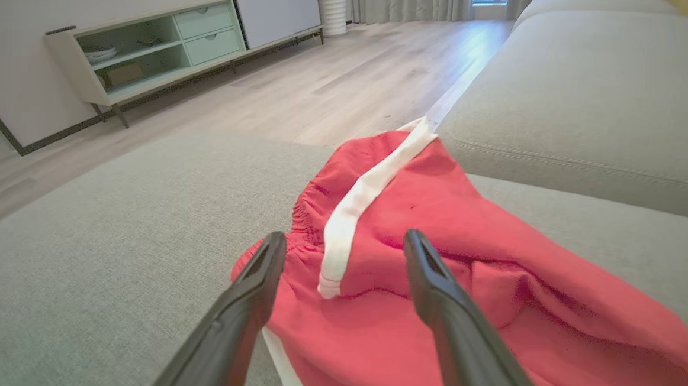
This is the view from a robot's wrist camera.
How far away from the viewer does the low cabinet at 186,39 sit? (Unit: centimeters)
=> 179.8
Does the wooden floor at 328,80 appear deeper in the image than the garment at 464,263?
=> Yep.
From the camera's point of view, which is nearer: pixel 232,15 or pixel 426,25?
=> pixel 232,15
Of pixel 275,179 and pixel 631,75, which one is farther from the camera?
=> pixel 631,75
Of pixel 298,316 and pixel 294,182, which is a longer way from the camera?
=> pixel 294,182
Q: distance between the garment at 464,263 and the wooden floor at 328,80? (Unit: centimeters)
=> 190.6
